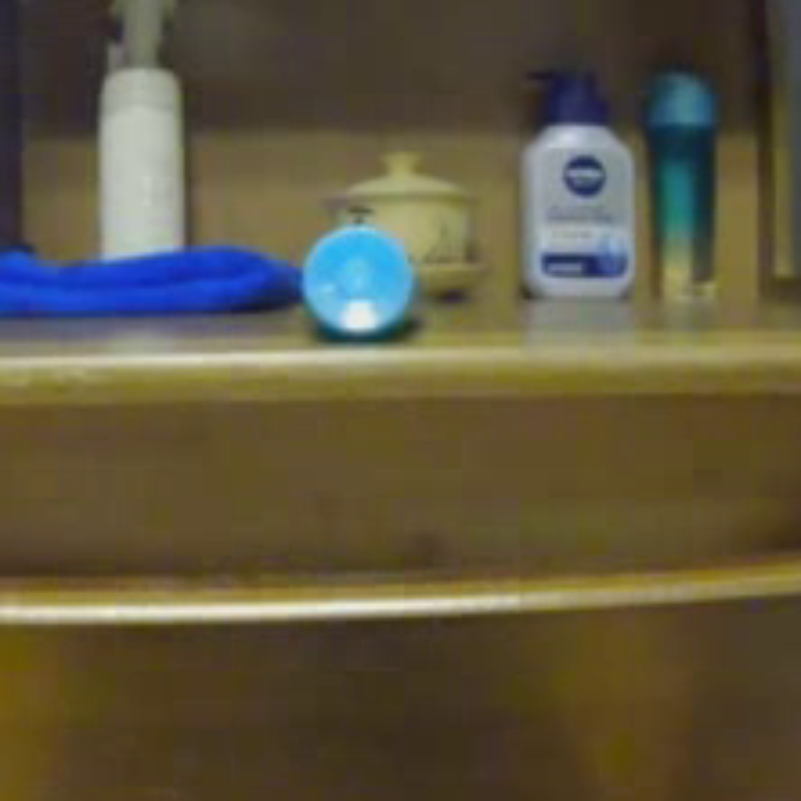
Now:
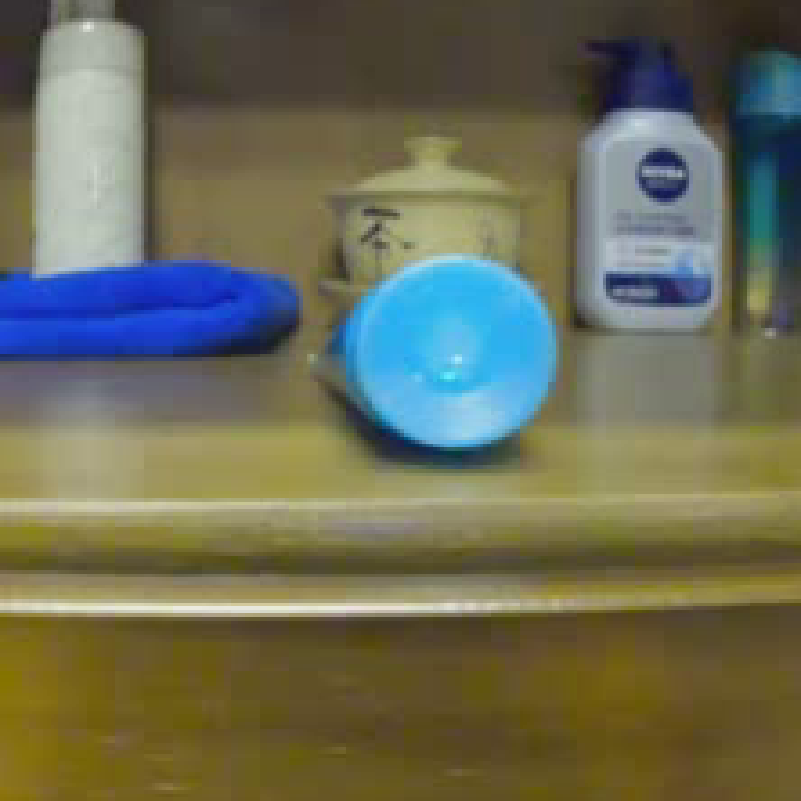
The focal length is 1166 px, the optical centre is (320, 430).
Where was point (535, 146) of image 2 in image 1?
[487, 156]
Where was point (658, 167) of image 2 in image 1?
[580, 170]
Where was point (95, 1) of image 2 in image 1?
[141, 53]
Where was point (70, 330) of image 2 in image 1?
[132, 296]
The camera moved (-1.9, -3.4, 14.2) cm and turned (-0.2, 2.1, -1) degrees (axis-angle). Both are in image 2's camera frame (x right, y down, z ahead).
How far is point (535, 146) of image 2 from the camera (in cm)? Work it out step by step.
Match in image 1: (487, 156)
Lens distortion: too large to triangulate
Estimated depth ≈ 48.1 cm
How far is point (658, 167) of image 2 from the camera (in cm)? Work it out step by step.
Match in image 1: (580, 170)
Lens distortion: too large to triangulate
Estimated depth ≈ 44.9 cm
